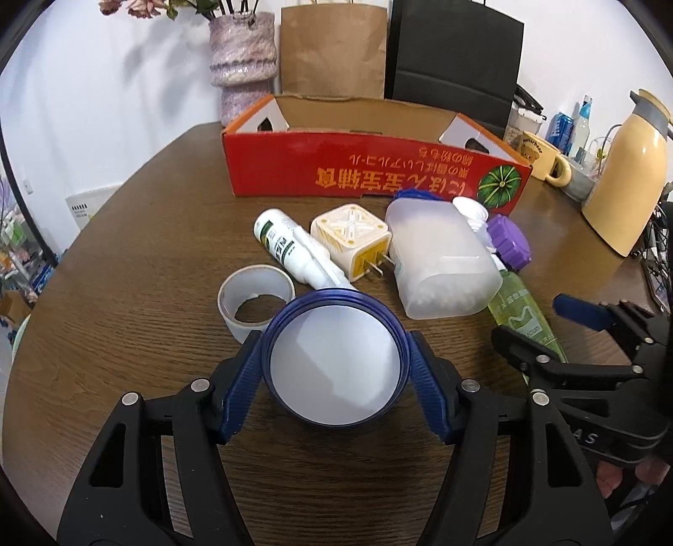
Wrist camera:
[request] is the surface at (194, 189) further away than 19 cm from cam
Return a boolean.
[reply] True
[request] how far away is the surface at (212, 284) from the surface at (368, 224)
[reply] Approximately 11.6 cm.
[request] Of the two, the surface at (497, 354) and the surface at (212, 284), which is closest to the camera?
[reply] The surface at (497, 354).
[request] Would the surface at (249, 400) be more than 16 cm from the camera in this shot? Return a boolean.
[reply] False
